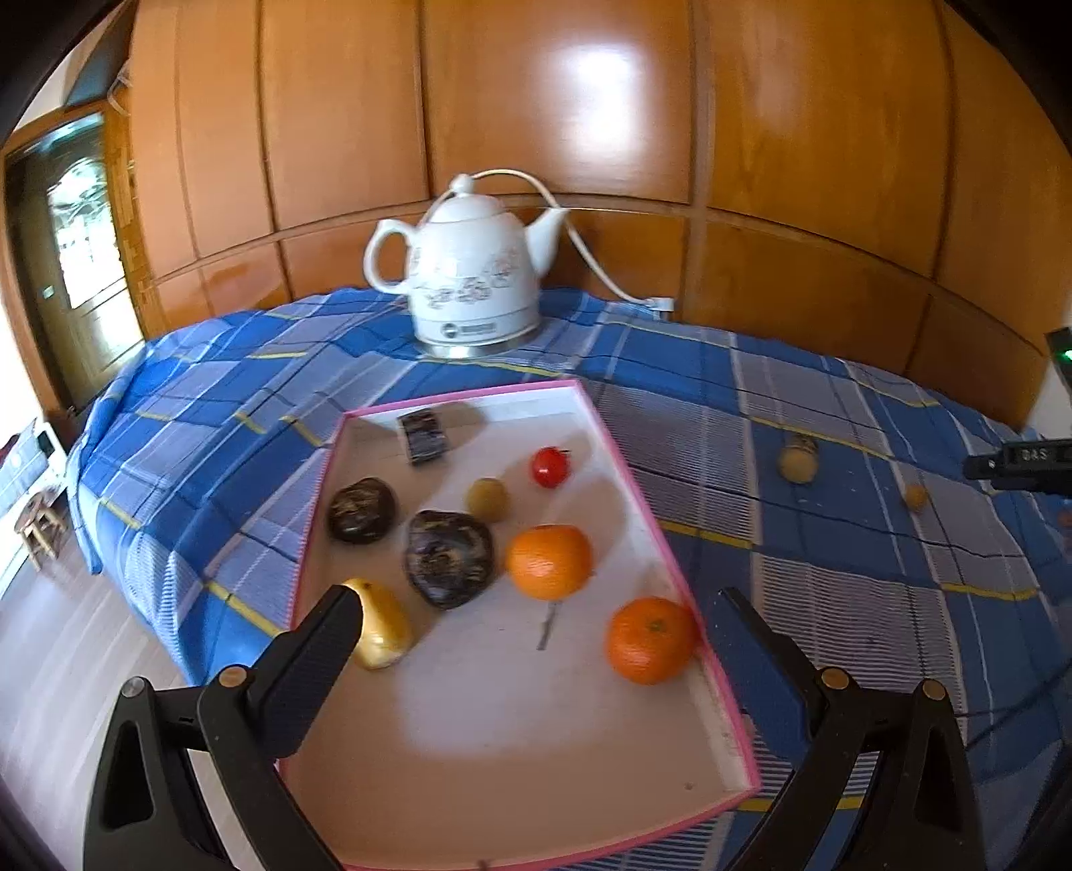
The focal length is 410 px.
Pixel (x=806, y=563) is 0 millimetres above the table.
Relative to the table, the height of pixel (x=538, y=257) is 93 millimetres.
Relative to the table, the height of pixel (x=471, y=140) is 245 millimetres.
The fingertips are 79 millimetres off the table.
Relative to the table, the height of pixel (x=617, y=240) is 95 millimetres.
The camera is 191 millimetres above the table.
